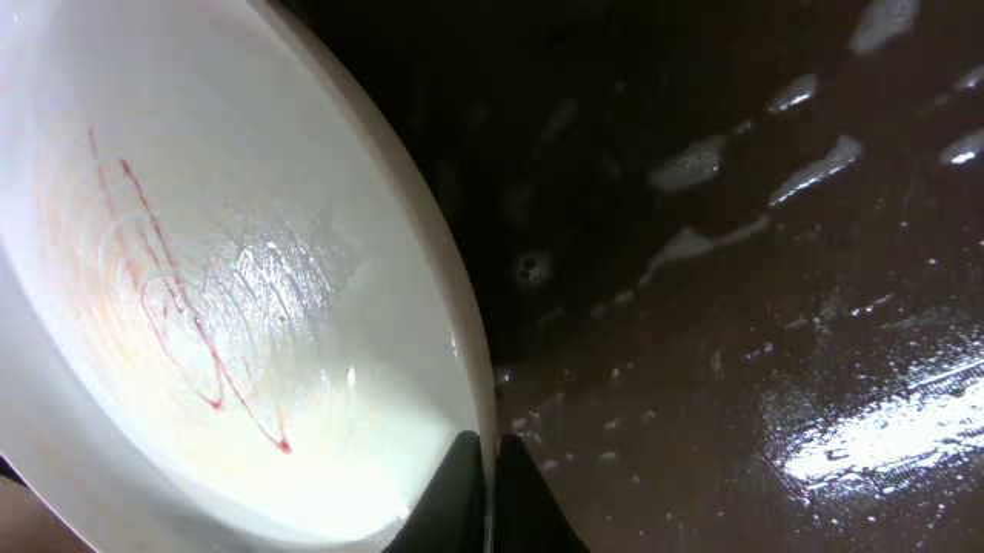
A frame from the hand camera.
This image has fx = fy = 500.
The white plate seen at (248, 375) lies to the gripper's left.
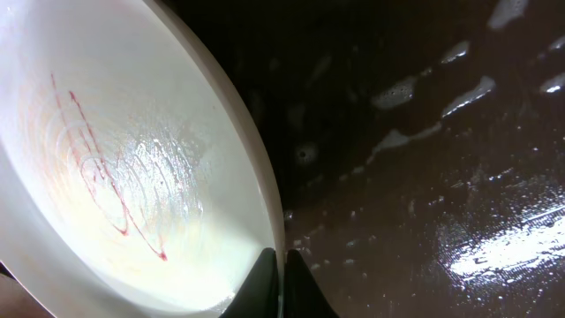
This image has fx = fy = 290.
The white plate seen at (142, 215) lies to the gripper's left.
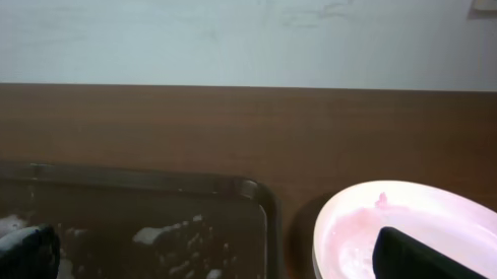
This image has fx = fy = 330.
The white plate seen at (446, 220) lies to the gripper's right.
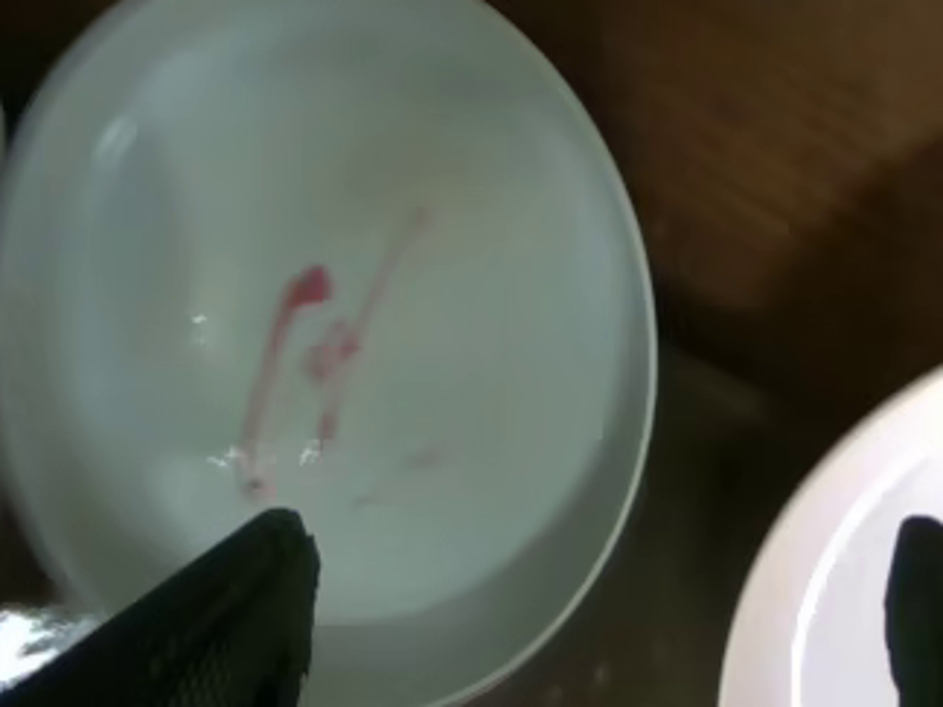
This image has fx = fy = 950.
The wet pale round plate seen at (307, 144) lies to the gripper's left.
